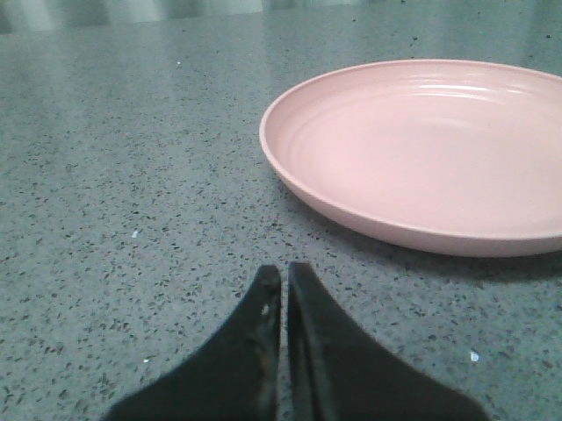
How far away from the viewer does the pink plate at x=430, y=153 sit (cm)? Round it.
26 centimetres

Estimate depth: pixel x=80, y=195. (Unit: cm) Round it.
25 centimetres

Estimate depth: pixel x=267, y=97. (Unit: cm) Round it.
36 centimetres

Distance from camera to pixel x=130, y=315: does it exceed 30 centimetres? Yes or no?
No

